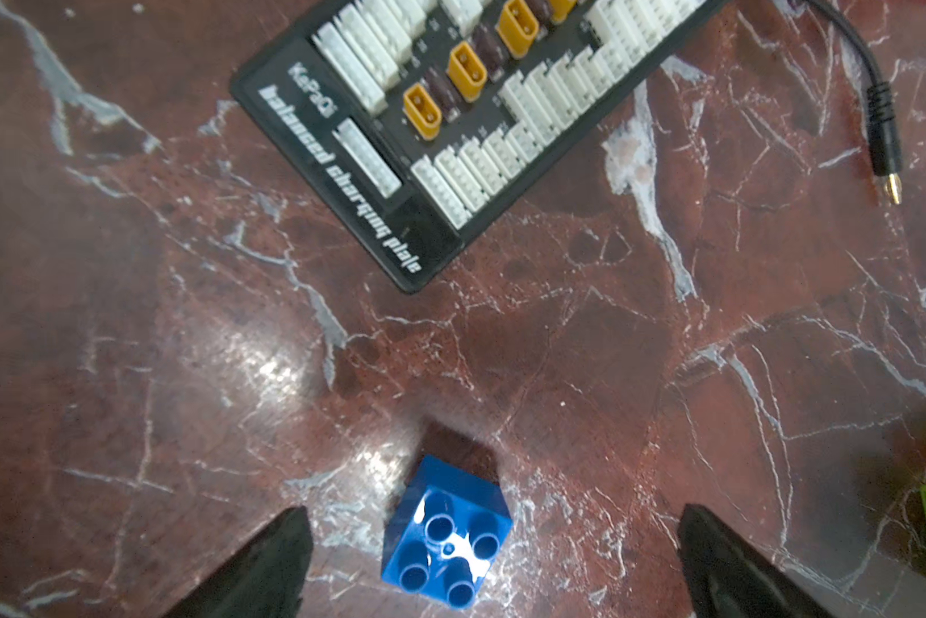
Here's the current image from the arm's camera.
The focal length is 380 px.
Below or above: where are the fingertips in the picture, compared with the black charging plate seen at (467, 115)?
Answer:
Below
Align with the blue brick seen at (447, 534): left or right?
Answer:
Left
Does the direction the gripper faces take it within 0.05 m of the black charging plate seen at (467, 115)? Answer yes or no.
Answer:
No
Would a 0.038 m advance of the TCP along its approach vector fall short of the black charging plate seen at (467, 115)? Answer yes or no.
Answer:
Yes
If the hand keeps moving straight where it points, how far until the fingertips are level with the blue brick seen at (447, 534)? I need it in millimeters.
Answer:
11 mm
